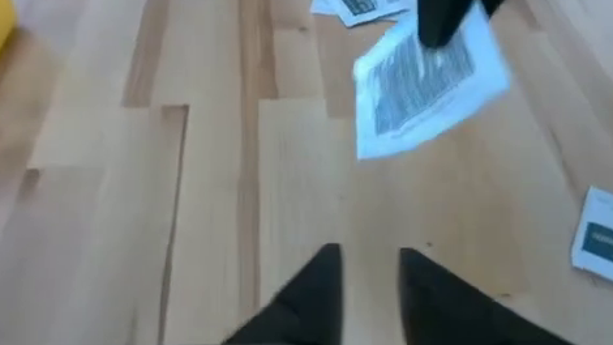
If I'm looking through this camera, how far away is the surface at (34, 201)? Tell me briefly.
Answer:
23.5 cm, roughly.
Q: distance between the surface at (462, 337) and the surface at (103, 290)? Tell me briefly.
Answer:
Looks like 18.8 cm.
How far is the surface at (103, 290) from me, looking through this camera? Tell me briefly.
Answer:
Somewhere near 20.4 cm.
